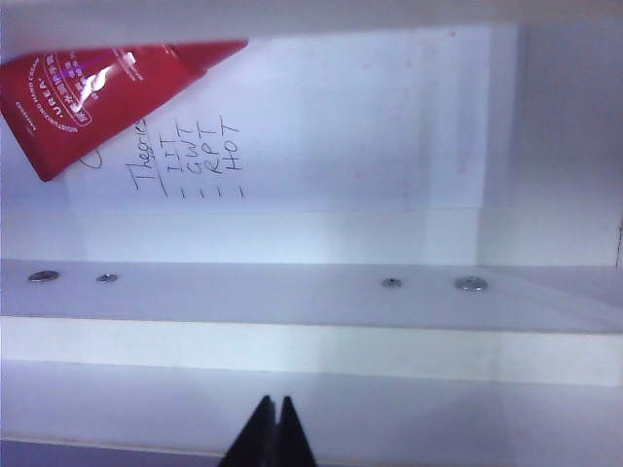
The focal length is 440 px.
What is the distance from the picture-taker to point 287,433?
0.274 ft

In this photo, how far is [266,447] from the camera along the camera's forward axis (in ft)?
0.27

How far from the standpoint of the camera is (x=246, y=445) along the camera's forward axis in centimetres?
8.1

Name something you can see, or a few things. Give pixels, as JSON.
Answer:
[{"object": "red tube", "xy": [96, 83]}, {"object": "drawer", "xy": [292, 340]}, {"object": "handwritten sheet", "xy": [292, 126]}]
